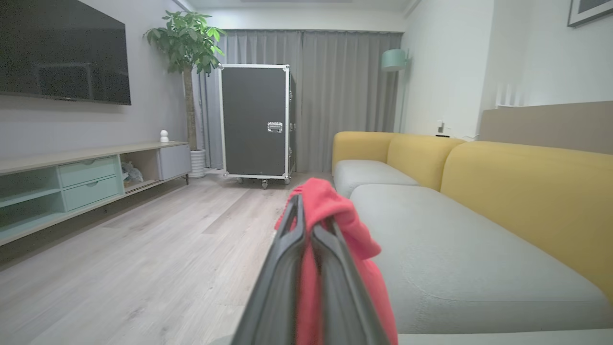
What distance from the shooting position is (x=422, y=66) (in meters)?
2.554

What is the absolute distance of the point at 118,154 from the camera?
1666 mm

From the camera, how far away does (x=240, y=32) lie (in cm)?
323.6

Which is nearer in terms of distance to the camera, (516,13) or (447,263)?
(447,263)

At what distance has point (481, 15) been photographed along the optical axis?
161.0 centimetres

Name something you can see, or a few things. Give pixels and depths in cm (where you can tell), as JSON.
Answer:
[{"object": "low cabinet", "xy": [86, 173], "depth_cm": 145.6}, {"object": "wall television", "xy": [62, 52], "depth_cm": 145.1}, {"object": "yellow backrest", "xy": [527, 191], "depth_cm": 90.1}, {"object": "red garment", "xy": [335, 211]}, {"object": "potted plant", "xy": [187, 29], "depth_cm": 238.5}, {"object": "grey sofa seat", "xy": [455, 248], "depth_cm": 73.1}]

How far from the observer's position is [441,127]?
212.1 centimetres

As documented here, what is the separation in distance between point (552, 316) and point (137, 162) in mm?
2781

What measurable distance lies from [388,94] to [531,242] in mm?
2937

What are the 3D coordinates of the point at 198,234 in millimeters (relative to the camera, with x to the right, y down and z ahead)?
(-717, 338, 1533)

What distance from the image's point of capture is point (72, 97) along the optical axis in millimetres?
1561

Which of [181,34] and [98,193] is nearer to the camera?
[98,193]

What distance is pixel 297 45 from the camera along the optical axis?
10.667 ft

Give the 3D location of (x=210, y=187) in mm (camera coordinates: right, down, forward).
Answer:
(-1069, 47, 2576)

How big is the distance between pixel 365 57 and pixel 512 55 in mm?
2035

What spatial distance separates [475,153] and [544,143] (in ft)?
1.033

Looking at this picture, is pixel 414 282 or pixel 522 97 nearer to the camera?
pixel 414 282

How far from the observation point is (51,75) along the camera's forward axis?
1405 mm
